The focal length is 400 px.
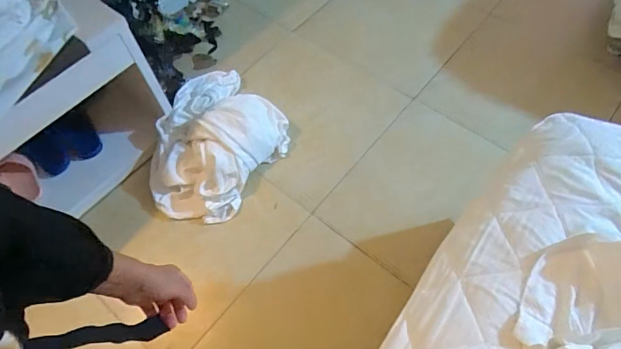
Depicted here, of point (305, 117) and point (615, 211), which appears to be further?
point (305, 117)

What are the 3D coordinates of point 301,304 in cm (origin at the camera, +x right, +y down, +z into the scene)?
(-2.6, 37.8, 115.6)

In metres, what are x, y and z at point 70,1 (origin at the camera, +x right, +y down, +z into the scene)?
(-0.624, -0.450, 1.031)

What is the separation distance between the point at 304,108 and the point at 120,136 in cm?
66.0

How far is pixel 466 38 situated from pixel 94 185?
1.543m

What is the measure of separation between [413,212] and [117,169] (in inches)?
40.06

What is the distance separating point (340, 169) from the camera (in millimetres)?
1340

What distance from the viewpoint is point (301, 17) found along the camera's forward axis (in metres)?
1.699

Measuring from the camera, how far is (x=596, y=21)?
4.953ft

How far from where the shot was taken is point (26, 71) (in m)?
0.926

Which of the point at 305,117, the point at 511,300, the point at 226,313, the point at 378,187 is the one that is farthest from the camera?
the point at 305,117

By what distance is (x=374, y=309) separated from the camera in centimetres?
112.1

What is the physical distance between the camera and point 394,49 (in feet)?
5.326

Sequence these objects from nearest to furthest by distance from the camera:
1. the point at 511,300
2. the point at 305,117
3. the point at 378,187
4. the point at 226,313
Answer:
the point at 511,300 → the point at 226,313 → the point at 378,187 → the point at 305,117

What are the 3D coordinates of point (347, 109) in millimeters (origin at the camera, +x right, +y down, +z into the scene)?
(139, -243, 1491)

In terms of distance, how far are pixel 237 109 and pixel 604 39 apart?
139.3 cm

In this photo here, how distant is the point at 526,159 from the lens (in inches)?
29.05

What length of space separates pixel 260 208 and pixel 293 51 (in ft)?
2.295

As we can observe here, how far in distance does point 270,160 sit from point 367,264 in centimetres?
47.7

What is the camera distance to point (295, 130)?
144.0 centimetres

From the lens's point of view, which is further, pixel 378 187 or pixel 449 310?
pixel 378 187

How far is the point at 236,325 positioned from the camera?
1.134m
